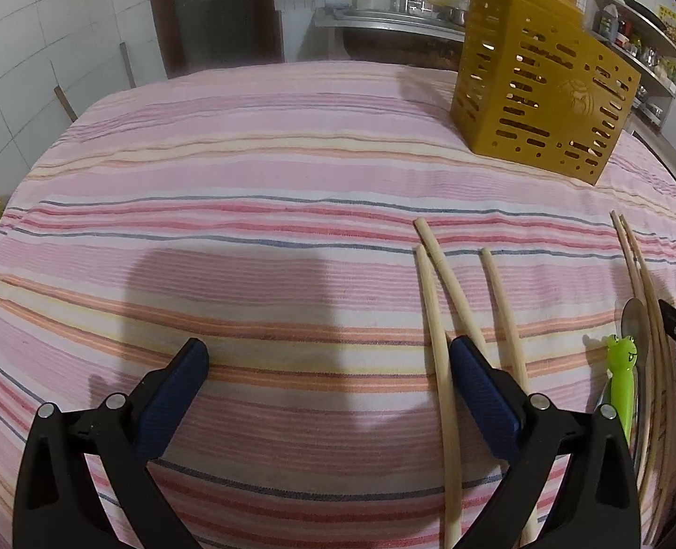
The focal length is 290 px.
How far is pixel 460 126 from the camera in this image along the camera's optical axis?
20.6cm

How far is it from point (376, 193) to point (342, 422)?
0.384 ft

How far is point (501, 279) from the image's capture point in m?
0.128

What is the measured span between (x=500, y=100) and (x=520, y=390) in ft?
0.612

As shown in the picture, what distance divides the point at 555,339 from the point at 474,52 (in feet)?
0.692

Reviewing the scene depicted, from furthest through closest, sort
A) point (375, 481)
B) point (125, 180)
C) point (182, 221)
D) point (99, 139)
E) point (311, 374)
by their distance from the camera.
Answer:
point (99, 139)
point (125, 180)
point (182, 221)
point (311, 374)
point (375, 481)

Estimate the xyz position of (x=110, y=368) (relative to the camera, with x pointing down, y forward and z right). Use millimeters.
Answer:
(43, 94, -99)

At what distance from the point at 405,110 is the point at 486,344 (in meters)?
0.200

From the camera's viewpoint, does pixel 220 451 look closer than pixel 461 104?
Yes

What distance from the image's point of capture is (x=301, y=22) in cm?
97.8

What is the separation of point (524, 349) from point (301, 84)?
0.287m

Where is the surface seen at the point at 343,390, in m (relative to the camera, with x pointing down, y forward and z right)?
(0.043, 0.100, 0.002)

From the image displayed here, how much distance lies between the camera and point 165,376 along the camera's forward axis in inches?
2.96

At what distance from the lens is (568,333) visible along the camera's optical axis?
4.36 inches

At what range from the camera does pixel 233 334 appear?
10.9 centimetres

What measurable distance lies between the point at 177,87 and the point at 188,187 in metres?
0.220

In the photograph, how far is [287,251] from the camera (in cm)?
13.2

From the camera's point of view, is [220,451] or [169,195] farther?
[169,195]

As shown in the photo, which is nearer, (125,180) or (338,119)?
(125,180)

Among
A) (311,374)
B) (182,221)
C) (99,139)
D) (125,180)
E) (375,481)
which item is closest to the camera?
(375,481)

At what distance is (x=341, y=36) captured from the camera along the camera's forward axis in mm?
730

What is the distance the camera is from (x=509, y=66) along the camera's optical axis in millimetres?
130

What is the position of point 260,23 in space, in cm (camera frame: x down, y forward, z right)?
(-120.4, 96.4, -36.3)
